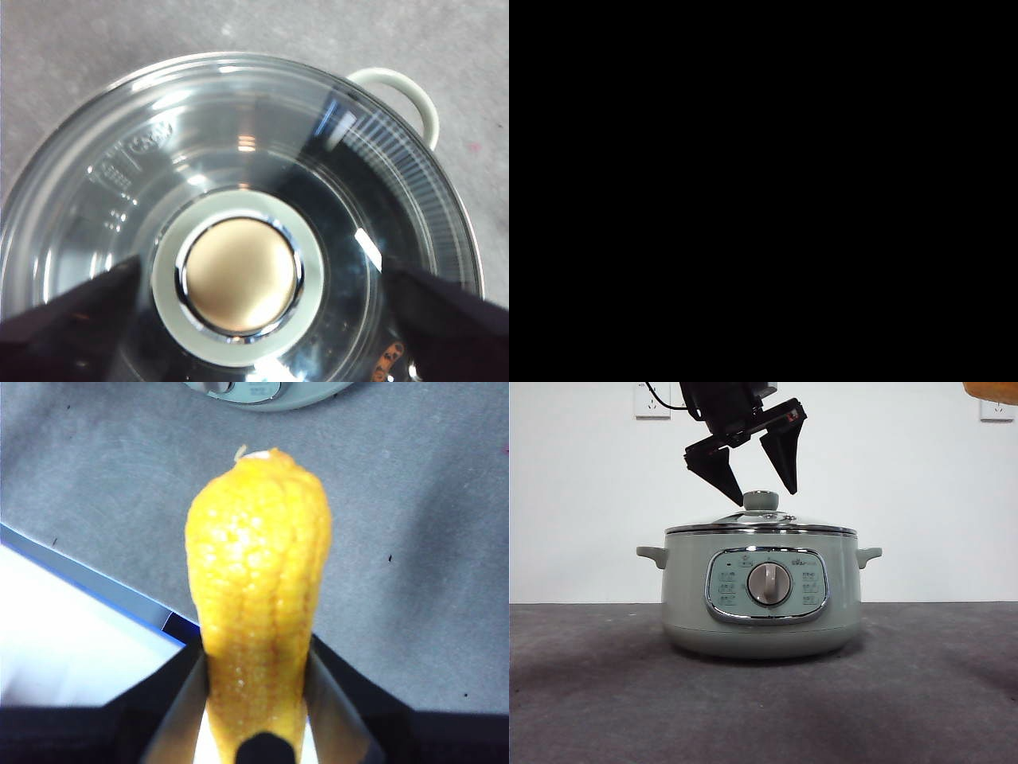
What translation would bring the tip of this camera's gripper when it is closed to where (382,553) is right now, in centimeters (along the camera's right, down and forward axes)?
(10.8, -4.2, 18.6)

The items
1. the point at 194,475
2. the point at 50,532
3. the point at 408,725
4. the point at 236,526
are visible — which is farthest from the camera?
the point at 50,532

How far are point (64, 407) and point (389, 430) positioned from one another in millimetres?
367

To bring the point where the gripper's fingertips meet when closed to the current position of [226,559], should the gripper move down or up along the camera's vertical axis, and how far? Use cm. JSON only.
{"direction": "up", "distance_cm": 2.9}

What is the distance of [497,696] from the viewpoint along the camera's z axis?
285 mm

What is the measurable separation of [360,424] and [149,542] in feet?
0.786

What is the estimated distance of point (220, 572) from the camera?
0.311ft

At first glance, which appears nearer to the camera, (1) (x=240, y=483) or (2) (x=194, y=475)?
(1) (x=240, y=483)

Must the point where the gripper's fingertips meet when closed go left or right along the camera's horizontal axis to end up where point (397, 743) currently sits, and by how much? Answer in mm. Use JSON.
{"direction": "right", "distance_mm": 25}

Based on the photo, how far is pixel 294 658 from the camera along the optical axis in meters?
0.109

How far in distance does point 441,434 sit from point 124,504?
318 mm

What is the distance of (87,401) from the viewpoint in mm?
415

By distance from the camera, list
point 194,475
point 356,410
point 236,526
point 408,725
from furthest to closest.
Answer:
point 194,475 → point 356,410 → point 236,526 → point 408,725

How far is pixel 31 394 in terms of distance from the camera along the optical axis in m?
0.437

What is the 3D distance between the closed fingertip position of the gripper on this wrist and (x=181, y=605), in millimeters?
237

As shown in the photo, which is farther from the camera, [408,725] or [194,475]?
[194,475]

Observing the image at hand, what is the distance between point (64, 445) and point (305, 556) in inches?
16.63

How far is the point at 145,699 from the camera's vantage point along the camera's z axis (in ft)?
0.273

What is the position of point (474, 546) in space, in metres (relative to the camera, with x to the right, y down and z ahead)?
(0.179, -0.021, 0.303)

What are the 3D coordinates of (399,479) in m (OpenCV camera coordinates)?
(0.125, -0.083, 0.324)

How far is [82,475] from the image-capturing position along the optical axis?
0.404 metres

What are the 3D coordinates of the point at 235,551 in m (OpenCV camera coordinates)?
(-0.007, -0.005, 0.092)

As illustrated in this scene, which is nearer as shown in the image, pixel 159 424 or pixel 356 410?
pixel 356 410

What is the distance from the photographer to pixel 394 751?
0.215ft

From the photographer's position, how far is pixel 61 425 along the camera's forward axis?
420 mm

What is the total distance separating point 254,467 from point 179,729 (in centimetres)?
7.1

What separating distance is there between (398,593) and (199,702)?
246 millimetres
